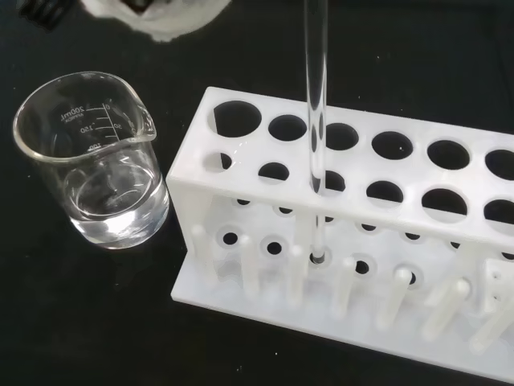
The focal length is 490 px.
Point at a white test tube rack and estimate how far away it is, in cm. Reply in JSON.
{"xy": [353, 241], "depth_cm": 31.9}
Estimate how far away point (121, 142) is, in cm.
25.2
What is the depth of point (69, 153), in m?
0.314
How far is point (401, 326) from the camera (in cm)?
28.7
